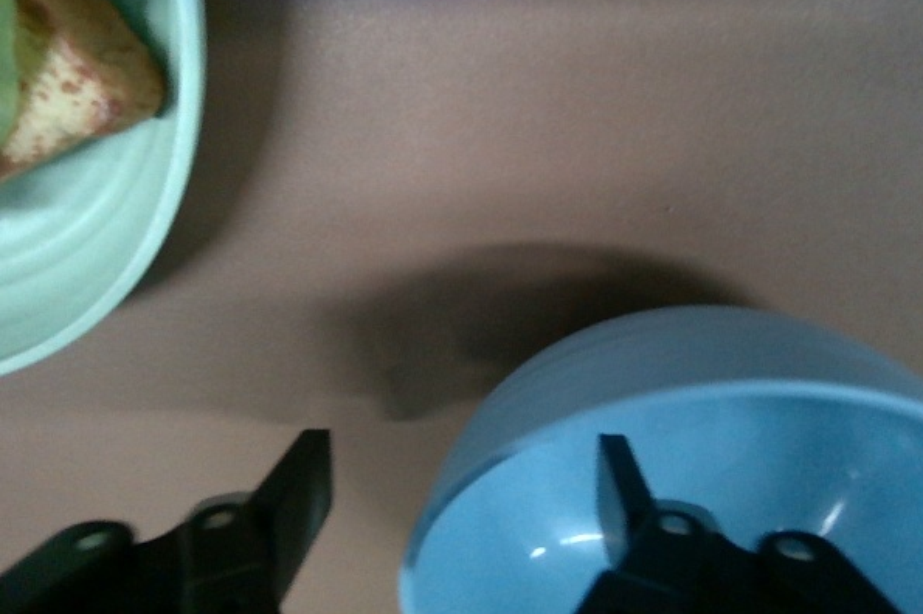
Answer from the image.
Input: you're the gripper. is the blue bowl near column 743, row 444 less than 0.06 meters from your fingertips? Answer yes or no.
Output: No.
